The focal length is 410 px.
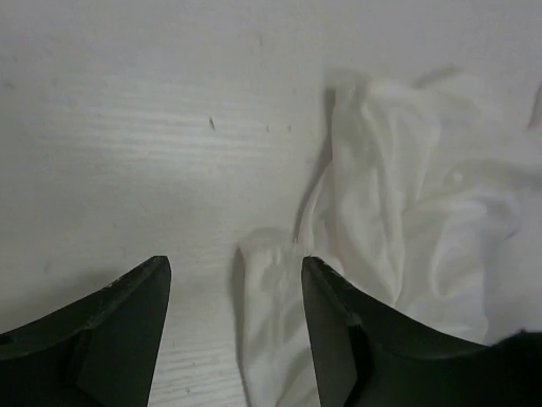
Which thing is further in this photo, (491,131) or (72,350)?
(491,131)

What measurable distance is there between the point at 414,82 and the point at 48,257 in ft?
0.759

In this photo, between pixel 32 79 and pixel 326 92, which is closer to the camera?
pixel 32 79

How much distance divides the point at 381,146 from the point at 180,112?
103 mm

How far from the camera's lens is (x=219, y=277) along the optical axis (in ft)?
0.629

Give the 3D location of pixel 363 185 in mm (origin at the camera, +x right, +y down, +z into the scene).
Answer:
(47, -9, 211)

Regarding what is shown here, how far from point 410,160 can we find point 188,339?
0.150 meters

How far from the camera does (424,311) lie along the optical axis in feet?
0.706

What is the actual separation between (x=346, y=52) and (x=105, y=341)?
0.670 ft

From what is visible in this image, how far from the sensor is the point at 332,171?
223 millimetres

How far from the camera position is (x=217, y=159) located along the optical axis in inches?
7.55

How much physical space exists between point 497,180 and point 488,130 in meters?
0.033

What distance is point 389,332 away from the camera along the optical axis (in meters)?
0.079

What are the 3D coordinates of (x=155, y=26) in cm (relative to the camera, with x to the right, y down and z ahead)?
(-5.0, -7.6, 17.7)

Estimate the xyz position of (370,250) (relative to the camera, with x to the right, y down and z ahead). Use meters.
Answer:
(0.049, 0.023, 0.207)

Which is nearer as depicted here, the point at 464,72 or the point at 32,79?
the point at 32,79

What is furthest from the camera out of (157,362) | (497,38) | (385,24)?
(497,38)

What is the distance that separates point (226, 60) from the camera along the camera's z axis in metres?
0.195

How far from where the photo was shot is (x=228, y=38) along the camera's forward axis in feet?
0.643

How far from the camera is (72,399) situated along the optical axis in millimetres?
69

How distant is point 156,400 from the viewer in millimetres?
175

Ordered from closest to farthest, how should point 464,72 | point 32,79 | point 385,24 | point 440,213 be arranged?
1. point 32,79
2. point 440,213
3. point 385,24
4. point 464,72

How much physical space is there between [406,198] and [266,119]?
9.0 cm
